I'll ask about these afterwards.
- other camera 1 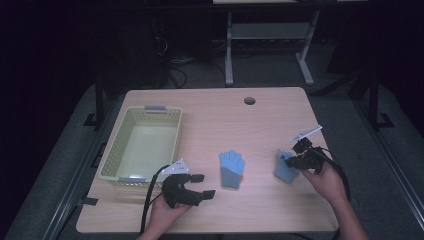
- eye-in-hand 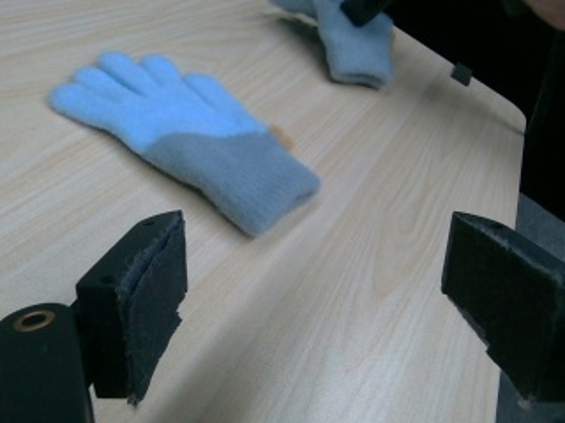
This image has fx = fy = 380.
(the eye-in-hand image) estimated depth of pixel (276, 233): 0.184 m
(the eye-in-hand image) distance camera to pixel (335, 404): 0.143 m
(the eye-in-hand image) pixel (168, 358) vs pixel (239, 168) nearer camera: pixel (168, 358)
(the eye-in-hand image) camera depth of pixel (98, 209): 0.158 m
